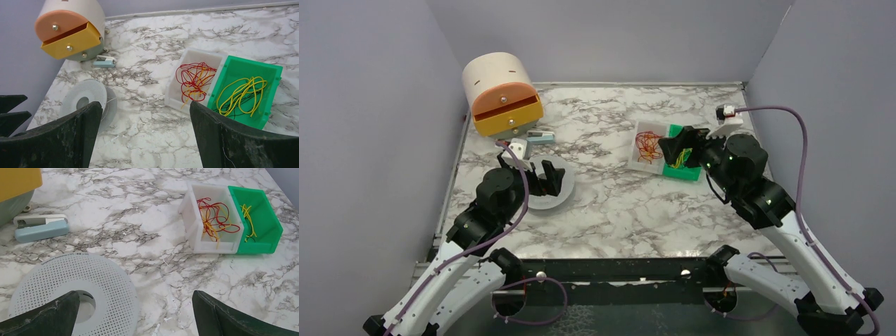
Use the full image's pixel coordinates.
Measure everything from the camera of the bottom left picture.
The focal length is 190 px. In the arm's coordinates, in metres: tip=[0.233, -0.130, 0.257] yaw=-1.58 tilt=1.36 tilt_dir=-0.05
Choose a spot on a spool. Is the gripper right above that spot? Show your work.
Spool: at (136, 299)
Where the gripper would land: (114, 334)
Gap right in the picture ≈ 0.032 m
Gap up in the picture ≈ 0.059 m
Picture right, in the arm's axes = (cos(yaw), sin(yaw)) = (cos(-1.58), sin(-1.58)) = (-0.009, -1.000)
Picture up, in the arm's axes = (-sin(yaw), cos(yaw)) = (1.000, -0.009)
Move = gap right * picture right + gap up * picture up = 0.032 * (-0.009, -1.000) + 0.059 * (1.000, -0.009) = (0.059, -0.033) m
Goal = tip + move = (0.233, -0.130) + (0.059, -0.033) = (0.292, -0.163) m
Distance to move = sqrt(0.059^2 + (-0.033)^2) = 0.068 m
Lined up (within 0.02 m)? 0.068 >= 0.02, so no
